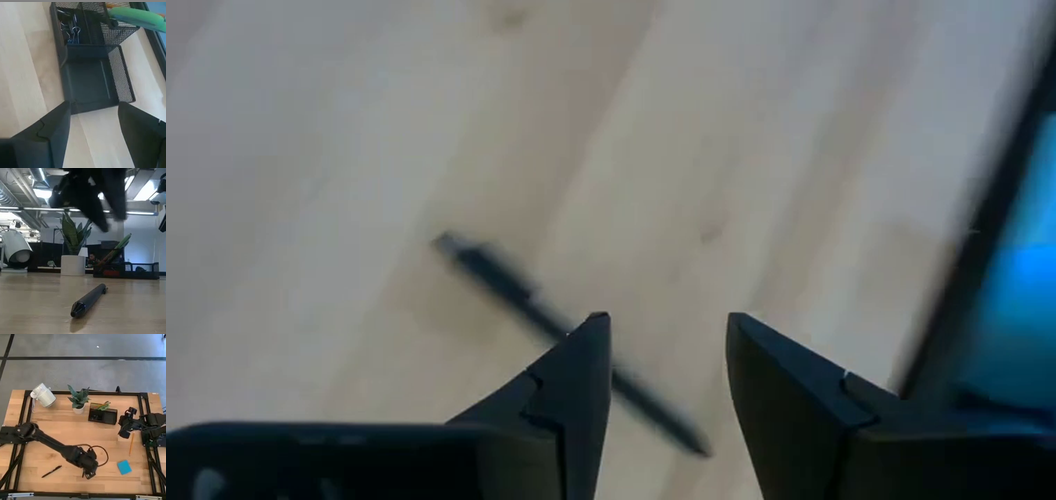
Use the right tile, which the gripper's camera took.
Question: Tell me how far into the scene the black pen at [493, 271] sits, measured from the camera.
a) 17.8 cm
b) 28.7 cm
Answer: a

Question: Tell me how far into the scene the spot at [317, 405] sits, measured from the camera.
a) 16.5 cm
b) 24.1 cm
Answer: a

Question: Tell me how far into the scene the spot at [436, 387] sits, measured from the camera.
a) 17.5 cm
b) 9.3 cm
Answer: a

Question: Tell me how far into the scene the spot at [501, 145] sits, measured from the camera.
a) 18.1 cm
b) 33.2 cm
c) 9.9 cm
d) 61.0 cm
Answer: a

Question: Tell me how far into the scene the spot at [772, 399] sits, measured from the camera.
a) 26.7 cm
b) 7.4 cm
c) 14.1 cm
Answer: b

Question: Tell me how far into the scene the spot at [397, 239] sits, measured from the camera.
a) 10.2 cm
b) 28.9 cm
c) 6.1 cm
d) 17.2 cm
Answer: d

